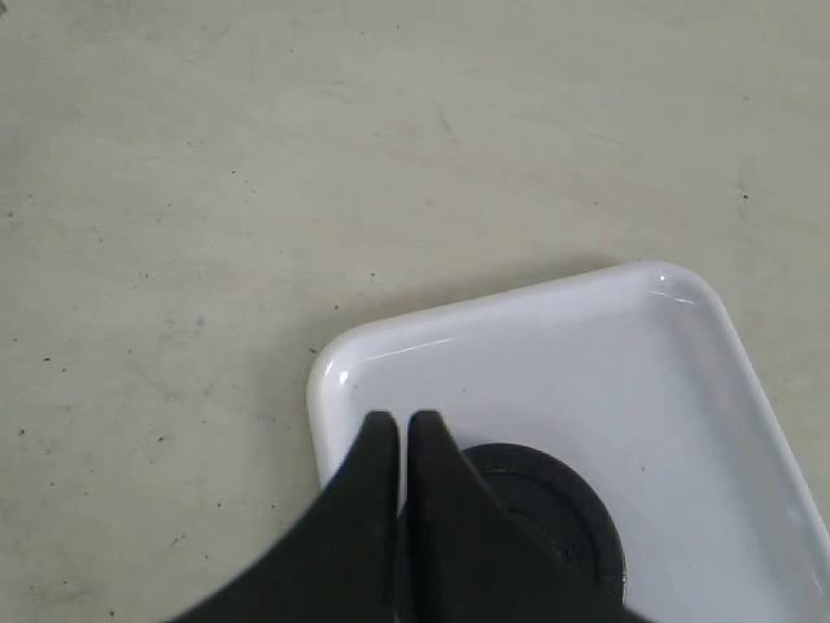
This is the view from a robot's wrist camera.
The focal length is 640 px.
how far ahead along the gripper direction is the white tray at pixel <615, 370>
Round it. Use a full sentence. Measured along the approach axis, the fingertips are short of the white tray at pixel <615, 370> by 6 inches.
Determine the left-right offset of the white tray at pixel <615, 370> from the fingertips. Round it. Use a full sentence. The lateral move that lines the hand up with the white tray at pixel <615, 370> is 4 inches to the right.
